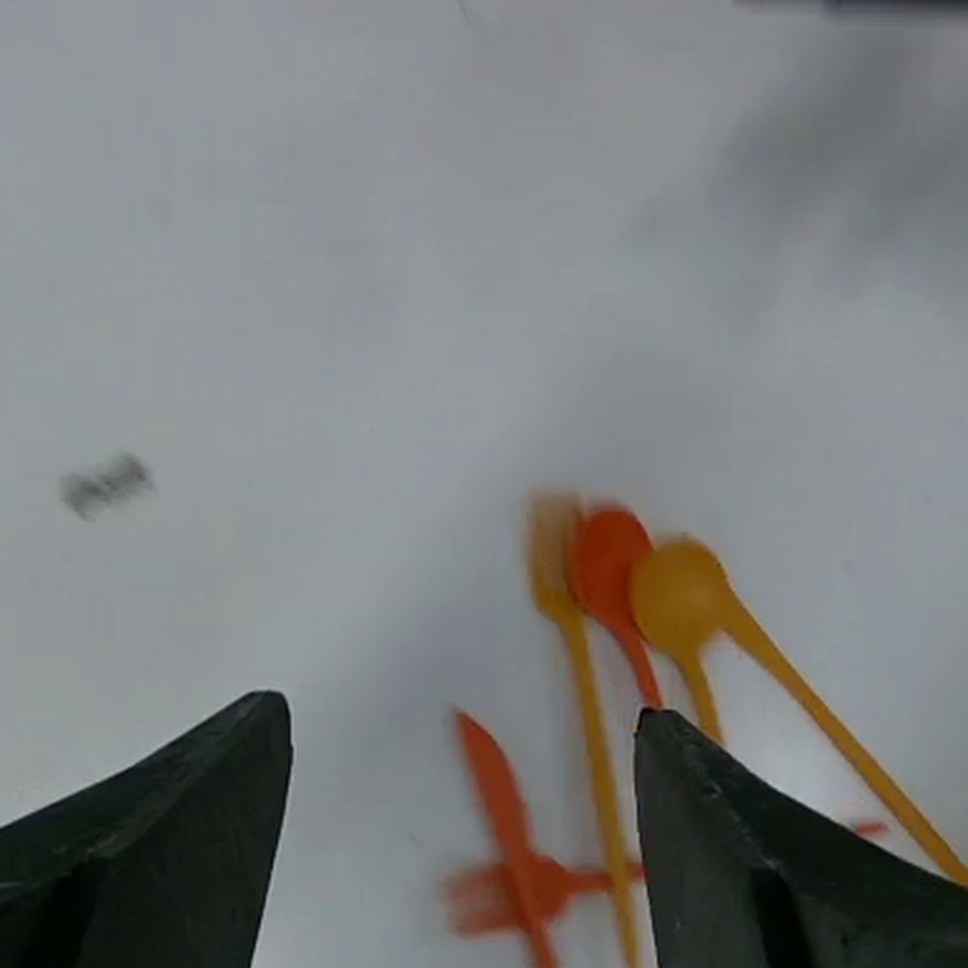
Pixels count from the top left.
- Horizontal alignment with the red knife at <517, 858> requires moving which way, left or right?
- Right
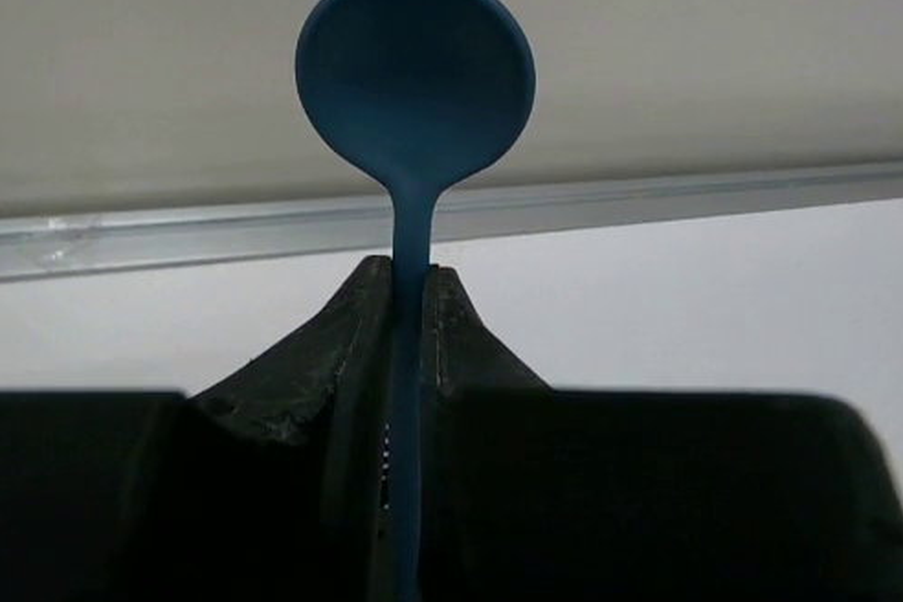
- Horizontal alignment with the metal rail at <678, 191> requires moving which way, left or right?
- Right
